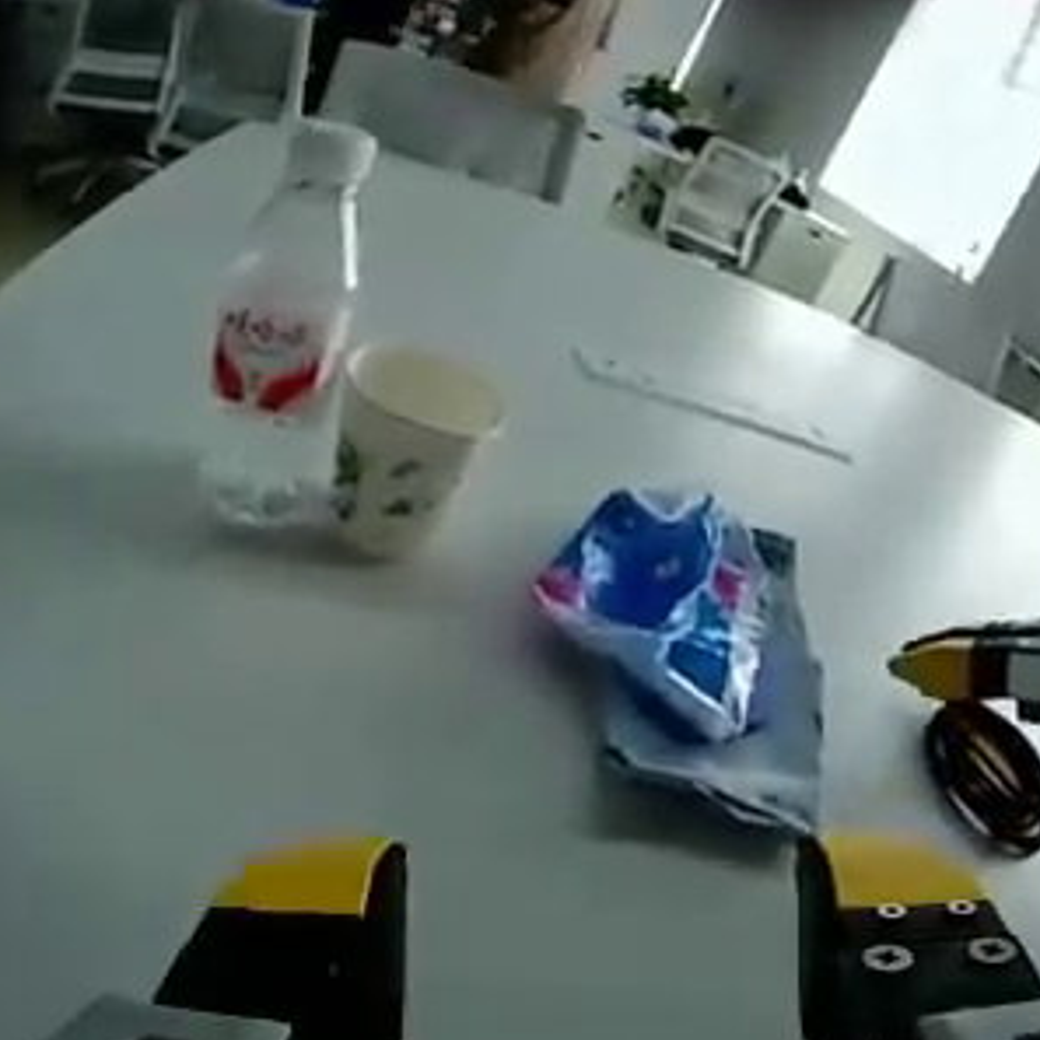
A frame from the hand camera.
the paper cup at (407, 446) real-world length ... 0.092 meters
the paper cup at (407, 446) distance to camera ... 0.284 meters
